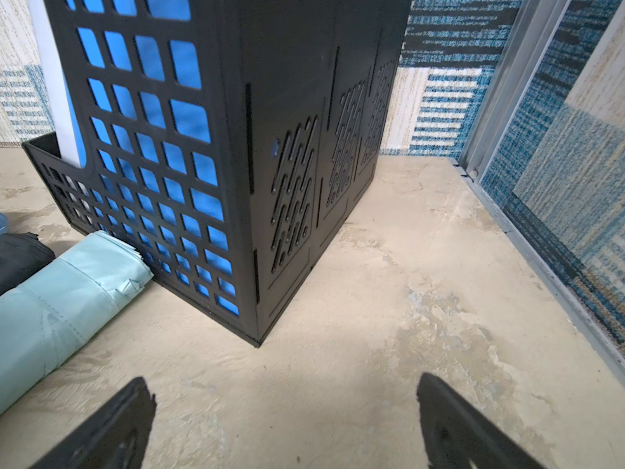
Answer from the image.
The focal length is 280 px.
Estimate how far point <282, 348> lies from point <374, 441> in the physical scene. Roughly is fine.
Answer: approx. 3 in
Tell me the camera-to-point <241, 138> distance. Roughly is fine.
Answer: approx. 4 in
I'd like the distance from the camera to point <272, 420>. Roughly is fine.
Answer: approx. 7 in
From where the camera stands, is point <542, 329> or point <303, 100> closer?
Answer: point <303, 100>
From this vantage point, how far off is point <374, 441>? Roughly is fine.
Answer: approx. 7 in
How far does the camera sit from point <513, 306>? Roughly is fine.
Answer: approx. 10 in
